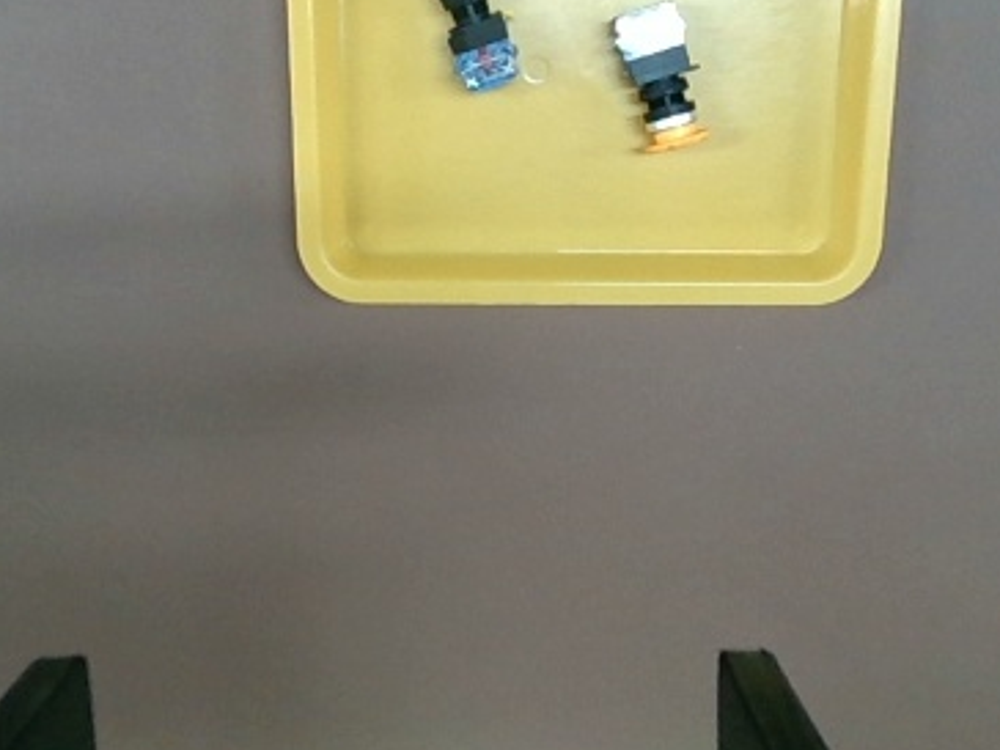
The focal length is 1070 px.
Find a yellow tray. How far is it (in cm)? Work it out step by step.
Position in the image: (581, 212)
Opposite edges: (289, 60), (896, 60)
Span in pixels = 896 - 289 = 607 px
Actual span: about 33.2 cm
Distance from the camera = focal length * actual span / span in pixels = 1070 * 33.2 / 607 = 58.5 cm
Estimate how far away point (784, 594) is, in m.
0.68
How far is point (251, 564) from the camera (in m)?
0.69
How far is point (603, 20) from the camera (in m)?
0.60
